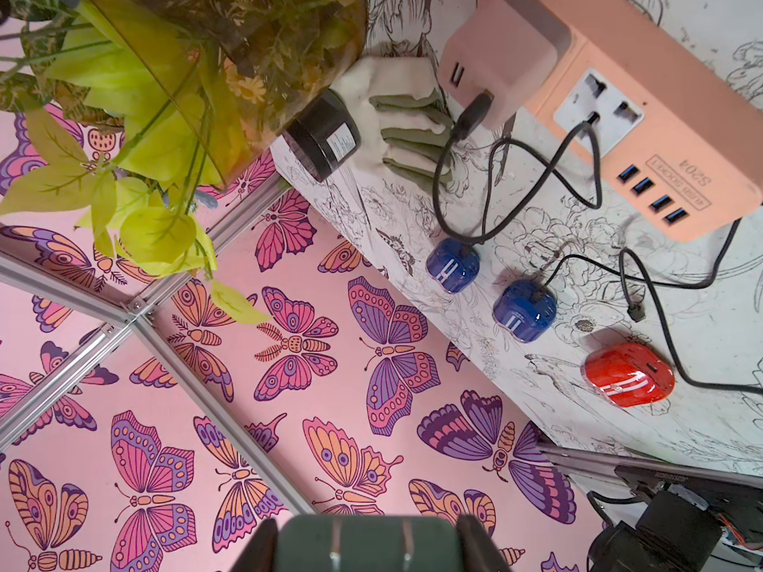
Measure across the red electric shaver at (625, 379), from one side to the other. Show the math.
Real size ≈ 5.6 cm
Opposite edges: (608, 398), (653, 349)
Apparent size = sqrt((653 - 608)^2 + (398 - 349)^2) = 67 px
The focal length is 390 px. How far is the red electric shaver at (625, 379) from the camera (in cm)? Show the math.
Depth = focal length * real size / apparent size = 390 * 5.6 / 67 = 32.6 cm
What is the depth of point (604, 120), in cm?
19.3
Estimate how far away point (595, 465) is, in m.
0.60
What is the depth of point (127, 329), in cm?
75.2
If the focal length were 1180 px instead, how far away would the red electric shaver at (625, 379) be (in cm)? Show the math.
Depth = focal length * real size / apparent size = 1180 * 5.6 / 67 = 98.6 cm
